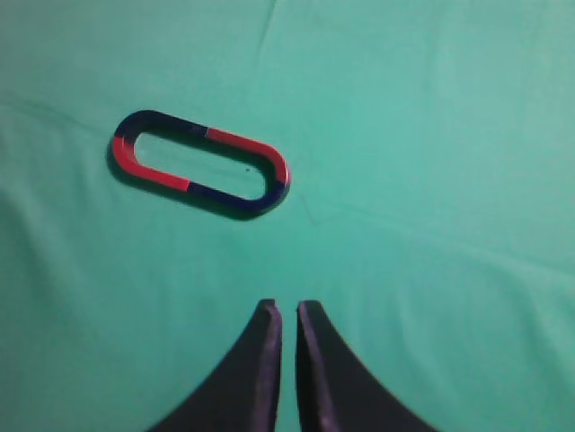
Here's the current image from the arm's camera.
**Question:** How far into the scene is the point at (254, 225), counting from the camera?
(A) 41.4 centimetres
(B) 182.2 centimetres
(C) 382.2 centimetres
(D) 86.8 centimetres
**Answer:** A

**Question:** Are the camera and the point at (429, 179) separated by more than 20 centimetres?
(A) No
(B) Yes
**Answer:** B

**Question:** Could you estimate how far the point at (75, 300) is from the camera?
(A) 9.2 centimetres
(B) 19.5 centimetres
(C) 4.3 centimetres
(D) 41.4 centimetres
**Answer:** D

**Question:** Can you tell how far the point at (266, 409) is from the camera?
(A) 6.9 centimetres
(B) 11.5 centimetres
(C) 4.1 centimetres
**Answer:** A

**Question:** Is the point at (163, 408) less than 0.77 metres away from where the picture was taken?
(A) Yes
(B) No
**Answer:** A

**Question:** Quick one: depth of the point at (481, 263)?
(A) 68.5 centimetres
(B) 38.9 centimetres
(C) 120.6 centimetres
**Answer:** B

